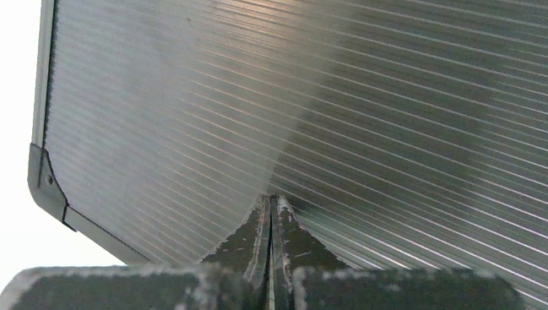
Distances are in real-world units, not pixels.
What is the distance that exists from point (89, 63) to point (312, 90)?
12.9 cm

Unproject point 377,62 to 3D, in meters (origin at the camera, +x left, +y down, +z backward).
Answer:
(-0.035, -0.031, -0.123)

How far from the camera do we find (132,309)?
0.103ft

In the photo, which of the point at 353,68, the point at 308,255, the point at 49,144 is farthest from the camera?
the point at 49,144

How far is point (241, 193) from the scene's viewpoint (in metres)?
0.157

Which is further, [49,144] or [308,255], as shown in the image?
[49,144]

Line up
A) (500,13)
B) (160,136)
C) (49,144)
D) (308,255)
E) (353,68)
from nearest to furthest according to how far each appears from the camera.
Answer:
(308,255), (500,13), (353,68), (160,136), (49,144)

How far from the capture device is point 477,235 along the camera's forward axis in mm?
115

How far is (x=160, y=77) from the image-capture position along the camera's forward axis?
171 mm

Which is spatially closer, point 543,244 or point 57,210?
point 543,244

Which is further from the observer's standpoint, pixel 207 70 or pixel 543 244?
pixel 207 70

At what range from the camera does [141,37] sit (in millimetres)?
173

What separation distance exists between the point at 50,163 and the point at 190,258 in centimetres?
11.5

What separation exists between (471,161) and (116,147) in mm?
164

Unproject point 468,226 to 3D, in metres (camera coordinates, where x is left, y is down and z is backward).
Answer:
(-0.062, 0.023, -0.116)

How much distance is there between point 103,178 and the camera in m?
0.200

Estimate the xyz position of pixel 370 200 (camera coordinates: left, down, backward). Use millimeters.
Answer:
(-34, 16, -130)

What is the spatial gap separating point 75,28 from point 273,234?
0.551 ft

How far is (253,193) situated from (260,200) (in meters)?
0.026

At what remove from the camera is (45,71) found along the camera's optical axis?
213mm

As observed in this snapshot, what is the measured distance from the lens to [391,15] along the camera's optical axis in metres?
0.118

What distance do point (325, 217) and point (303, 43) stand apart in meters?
0.066

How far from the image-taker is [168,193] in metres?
0.178
